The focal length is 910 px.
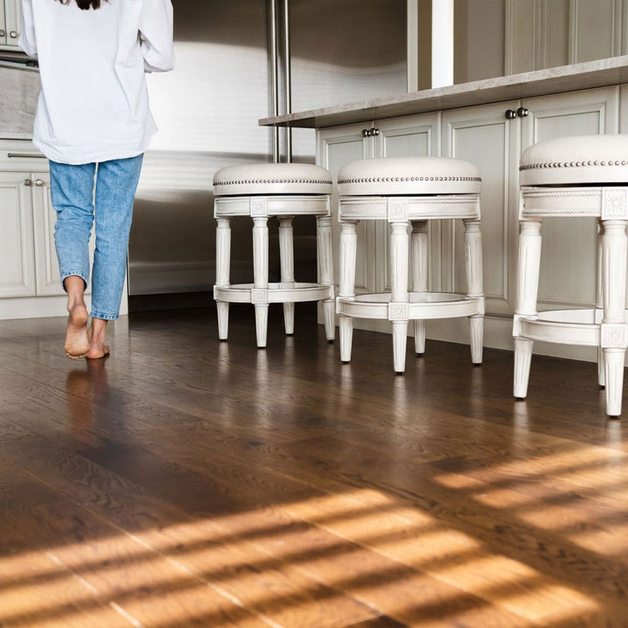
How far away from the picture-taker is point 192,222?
4656mm

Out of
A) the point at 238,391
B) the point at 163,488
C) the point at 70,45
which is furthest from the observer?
the point at 70,45

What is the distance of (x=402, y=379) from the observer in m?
2.36

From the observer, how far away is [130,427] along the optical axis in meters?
1.83

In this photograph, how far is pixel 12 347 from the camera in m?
3.07

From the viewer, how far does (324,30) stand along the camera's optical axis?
4.87m

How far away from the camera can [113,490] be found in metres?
1.39

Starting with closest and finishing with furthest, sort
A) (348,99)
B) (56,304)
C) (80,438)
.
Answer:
(80,438), (56,304), (348,99)

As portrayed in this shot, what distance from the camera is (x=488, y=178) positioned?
2883 millimetres

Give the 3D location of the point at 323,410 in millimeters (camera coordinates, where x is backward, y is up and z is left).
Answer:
(-1974, -208, -20)

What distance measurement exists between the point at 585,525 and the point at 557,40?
172 inches

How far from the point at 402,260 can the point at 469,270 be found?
27cm

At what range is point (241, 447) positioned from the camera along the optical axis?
1649 mm

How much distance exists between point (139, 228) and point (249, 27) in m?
1.22

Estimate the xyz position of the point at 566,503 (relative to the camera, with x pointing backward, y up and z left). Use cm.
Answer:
(-130, -27, -36)

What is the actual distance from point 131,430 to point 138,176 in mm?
1238

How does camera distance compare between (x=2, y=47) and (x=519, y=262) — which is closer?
(x=519, y=262)

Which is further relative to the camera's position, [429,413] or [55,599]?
[429,413]

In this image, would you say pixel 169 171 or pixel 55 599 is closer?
pixel 55 599

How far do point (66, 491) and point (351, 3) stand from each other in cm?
402

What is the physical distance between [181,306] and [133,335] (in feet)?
4.00

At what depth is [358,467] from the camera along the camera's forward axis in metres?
1.51

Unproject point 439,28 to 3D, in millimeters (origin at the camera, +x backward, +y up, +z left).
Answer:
(-3047, 953, -418)
